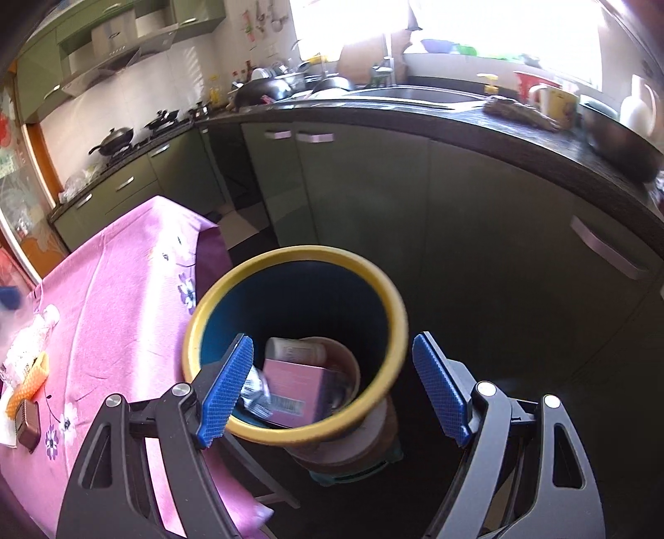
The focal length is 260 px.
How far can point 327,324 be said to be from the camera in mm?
374

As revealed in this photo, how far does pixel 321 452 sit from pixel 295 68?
1639 millimetres

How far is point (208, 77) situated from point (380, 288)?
7.933 ft

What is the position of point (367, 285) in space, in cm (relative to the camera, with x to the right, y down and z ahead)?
(4.3, 1.4, 28.6)

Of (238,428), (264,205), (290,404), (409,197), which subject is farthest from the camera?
(264,205)

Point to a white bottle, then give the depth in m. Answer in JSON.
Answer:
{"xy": [295, 353], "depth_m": 0.349}

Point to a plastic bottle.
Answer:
[29,344]

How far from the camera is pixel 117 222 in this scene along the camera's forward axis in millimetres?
385

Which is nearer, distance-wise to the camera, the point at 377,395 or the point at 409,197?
the point at 377,395

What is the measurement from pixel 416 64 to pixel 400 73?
9.0 centimetres

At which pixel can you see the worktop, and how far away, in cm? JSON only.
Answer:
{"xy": [125, 299], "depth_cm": 24.6}

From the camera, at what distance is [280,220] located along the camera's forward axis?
1.079m

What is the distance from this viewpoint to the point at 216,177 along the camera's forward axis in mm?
1678

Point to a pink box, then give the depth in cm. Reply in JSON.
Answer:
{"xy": [295, 382], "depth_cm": 27.1}

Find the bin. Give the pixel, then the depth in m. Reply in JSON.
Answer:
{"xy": [291, 257], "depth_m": 0.326}

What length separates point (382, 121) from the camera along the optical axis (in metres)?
0.378

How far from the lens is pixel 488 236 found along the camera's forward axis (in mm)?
345

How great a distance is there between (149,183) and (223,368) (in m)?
1.893

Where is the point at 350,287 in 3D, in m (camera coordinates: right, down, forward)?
(0.026, 0.017, 0.311)

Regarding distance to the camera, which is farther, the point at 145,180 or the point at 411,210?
the point at 145,180

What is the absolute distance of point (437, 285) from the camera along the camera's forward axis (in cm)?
51.2

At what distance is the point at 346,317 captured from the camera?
1.132 ft
